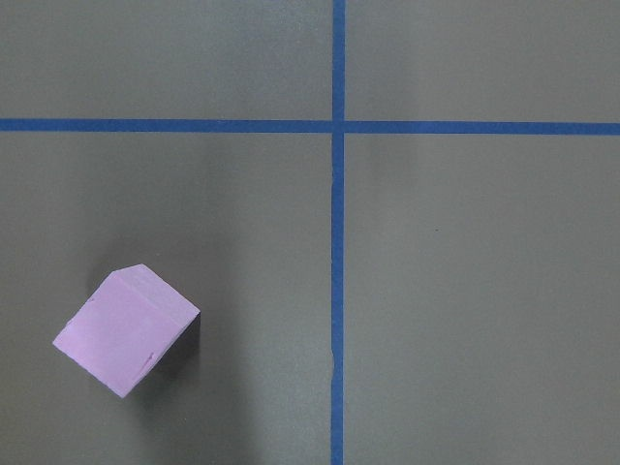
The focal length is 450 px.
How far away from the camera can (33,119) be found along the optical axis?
1.148 feet

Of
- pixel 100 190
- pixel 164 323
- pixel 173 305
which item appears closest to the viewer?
pixel 164 323

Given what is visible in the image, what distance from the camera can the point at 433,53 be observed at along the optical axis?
0.36 m

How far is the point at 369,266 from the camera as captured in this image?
362mm

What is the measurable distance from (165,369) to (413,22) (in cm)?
34.2

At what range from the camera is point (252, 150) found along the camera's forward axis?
14.03 inches

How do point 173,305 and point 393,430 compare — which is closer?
point 173,305

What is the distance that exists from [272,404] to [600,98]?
0.37 meters

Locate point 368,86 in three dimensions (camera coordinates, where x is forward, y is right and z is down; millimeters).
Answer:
(359, 47, -116)

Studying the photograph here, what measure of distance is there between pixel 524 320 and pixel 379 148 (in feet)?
0.61

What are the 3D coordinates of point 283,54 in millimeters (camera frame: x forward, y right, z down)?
(356, -21, -141)

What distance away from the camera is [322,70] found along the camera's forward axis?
357 mm

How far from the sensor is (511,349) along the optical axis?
1.208 ft

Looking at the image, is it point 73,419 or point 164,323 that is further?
point 73,419

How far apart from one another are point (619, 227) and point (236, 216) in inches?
12.41

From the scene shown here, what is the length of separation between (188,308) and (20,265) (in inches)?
5.49

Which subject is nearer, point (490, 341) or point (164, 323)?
point (164, 323)

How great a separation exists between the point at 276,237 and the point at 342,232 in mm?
53

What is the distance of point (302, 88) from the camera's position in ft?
1.17

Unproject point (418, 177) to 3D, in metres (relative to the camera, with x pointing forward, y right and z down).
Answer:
(0.362, 0.087, -0.043)

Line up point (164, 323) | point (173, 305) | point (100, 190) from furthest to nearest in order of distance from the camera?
point (100, 190), point (173, 305), point (164, 323)

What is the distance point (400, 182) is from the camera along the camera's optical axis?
361 millimetres

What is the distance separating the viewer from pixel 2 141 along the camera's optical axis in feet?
1.15
